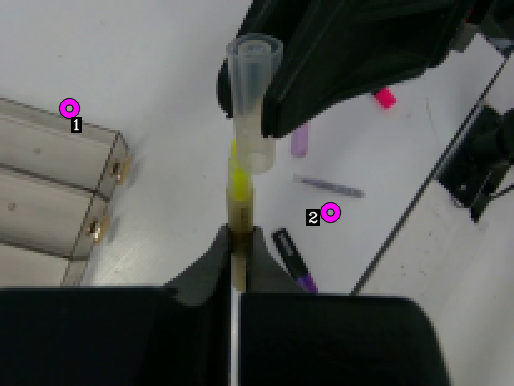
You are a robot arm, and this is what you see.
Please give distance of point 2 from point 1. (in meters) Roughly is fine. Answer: 0.41 m
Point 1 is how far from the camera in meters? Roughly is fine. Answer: 0.44 m
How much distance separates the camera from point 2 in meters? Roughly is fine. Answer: 0.49 m
